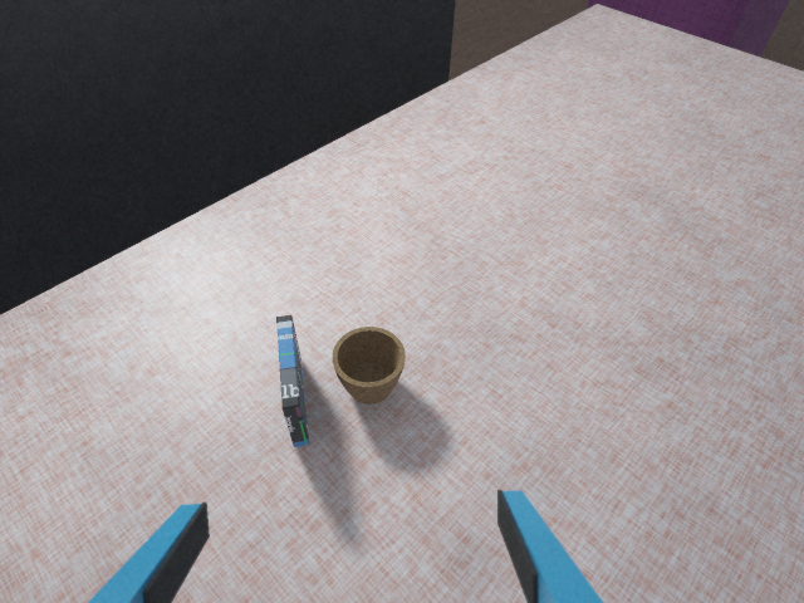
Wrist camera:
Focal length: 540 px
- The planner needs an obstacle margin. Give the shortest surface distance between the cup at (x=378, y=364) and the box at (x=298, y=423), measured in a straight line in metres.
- Approx. 0.022 m.
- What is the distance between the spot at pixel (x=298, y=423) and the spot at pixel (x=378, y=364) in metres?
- Approx. 0.078 m.
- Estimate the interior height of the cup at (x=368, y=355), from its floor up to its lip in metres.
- Approx. 0.028 m.
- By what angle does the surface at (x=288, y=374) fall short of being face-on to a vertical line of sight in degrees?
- Approx. 1 deg.
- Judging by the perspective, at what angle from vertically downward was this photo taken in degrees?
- Approx. 41 deg.
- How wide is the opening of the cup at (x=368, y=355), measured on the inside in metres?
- Approx. 0.041 m.
